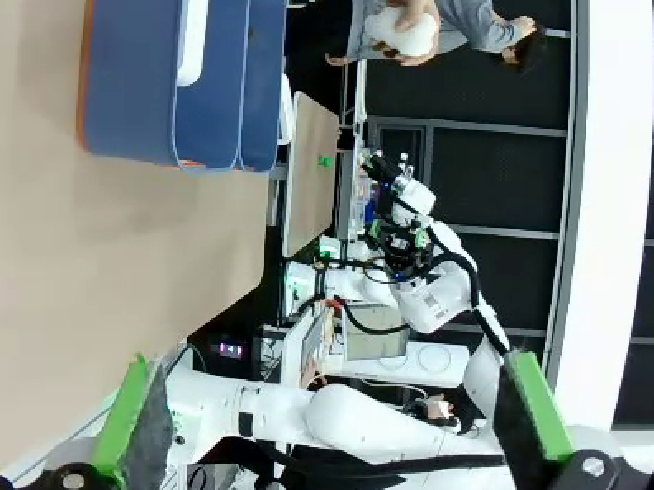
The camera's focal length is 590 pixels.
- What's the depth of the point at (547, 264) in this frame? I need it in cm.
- Estimated at 440 cm.
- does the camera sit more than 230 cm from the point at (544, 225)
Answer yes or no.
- yes
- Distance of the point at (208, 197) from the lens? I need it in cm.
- 87 cm from the camera.
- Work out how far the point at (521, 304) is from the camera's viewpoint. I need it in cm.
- Depth: 447 cm.
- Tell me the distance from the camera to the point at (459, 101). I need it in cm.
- 442 cm from the camera.
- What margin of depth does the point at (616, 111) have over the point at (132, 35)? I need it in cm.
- 356 cm behind.
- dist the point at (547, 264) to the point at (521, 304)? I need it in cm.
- About 37 cm, straight-line.
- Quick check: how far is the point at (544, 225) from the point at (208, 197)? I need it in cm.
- That's roughly 397 cm.
